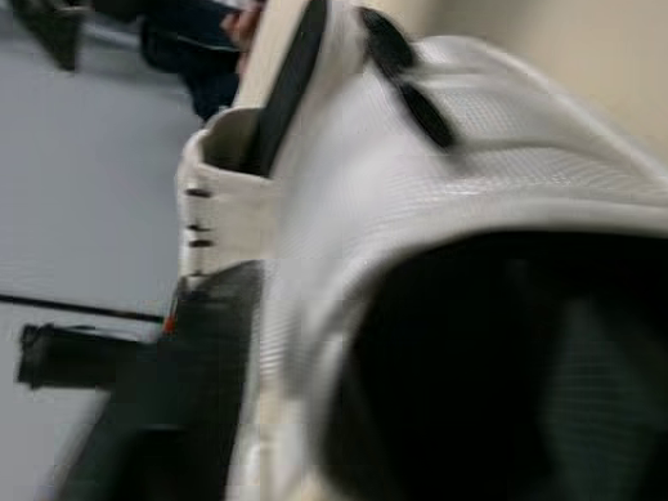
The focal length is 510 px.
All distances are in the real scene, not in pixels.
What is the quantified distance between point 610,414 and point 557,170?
0.123 feet

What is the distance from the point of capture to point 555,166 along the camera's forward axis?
82 mm

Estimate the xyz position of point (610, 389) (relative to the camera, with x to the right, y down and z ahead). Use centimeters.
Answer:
(3.7, 1.9, 6.7)

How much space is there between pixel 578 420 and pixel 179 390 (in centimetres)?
5.5

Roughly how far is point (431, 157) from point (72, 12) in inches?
6.83

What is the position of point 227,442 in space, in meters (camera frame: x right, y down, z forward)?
(-0.015, 0.026, 0.071)

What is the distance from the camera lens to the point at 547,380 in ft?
0.251

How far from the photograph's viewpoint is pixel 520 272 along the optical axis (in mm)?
79

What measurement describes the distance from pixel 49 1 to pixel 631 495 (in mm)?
229

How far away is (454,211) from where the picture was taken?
0.077 metres

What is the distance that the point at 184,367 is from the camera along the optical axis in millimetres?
69

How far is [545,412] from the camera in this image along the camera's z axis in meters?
0.077

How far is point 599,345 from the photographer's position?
0.227 ft

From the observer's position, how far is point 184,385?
0.219 ft

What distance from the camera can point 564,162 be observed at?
8.3 cm

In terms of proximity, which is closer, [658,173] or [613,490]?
[613,490]

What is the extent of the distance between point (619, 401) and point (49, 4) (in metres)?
0.222

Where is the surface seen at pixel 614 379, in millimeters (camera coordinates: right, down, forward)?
(38, 17, 67)

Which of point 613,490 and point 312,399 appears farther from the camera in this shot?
point 312,399
